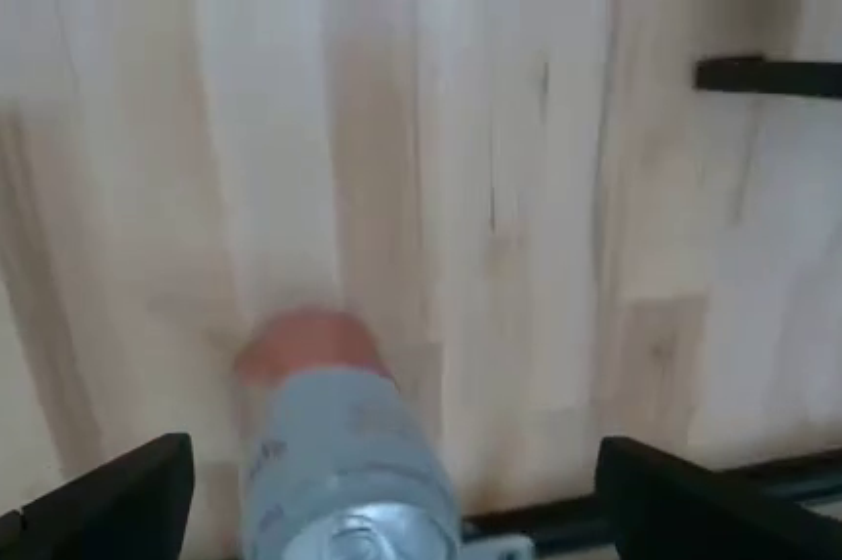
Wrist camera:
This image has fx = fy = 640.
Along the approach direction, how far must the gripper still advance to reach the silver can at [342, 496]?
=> Around 49 mm.
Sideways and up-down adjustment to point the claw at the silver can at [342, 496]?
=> 10 mm to the left, 39 mm down.
